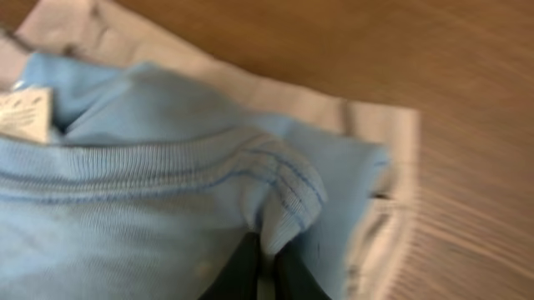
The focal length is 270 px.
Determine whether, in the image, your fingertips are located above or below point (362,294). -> The fingertips appear above point (362,294) in the image.
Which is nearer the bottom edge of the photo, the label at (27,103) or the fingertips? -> The fingertips are closer to the bottom edge than the label at (27,103).
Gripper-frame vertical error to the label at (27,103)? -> Move the gripper 4.1 centimetres up.
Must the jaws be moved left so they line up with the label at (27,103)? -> Yes
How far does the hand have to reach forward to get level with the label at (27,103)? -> Around 3.8 centimetres to go.
